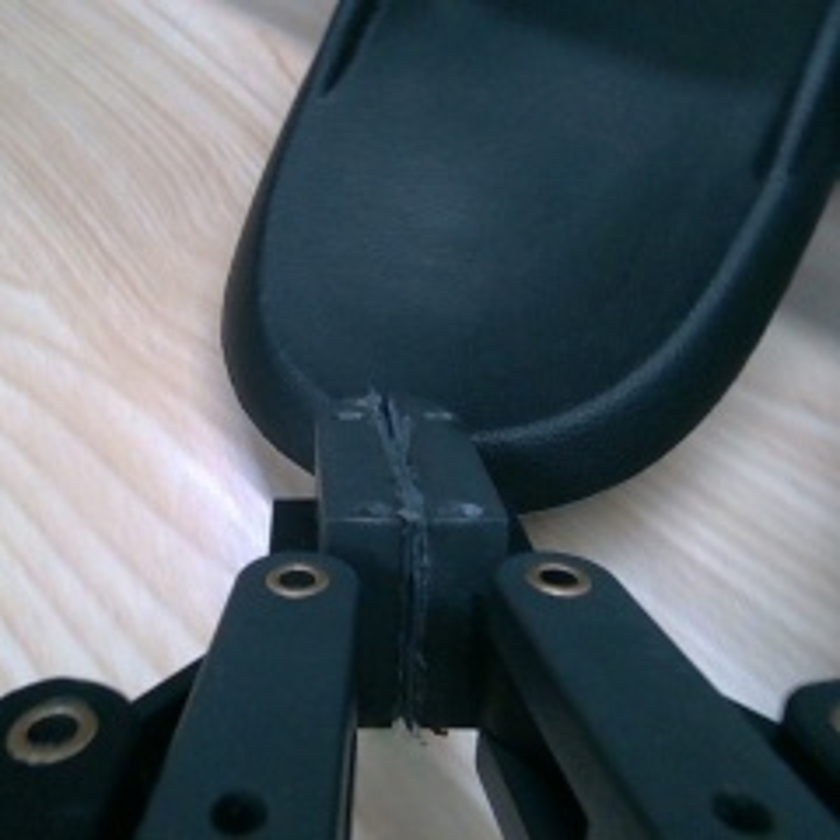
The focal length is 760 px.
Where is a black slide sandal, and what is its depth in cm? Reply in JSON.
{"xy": [554, 162], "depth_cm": 12.0}
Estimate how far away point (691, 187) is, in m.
0.104
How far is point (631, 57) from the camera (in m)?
0.123
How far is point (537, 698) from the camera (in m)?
0.062
